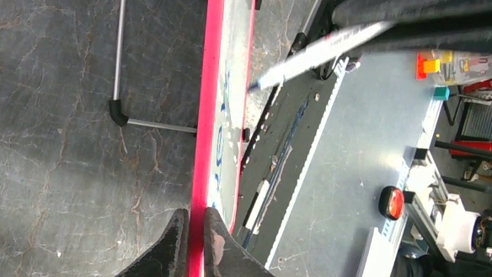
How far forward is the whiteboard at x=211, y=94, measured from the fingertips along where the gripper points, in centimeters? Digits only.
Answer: 3.1
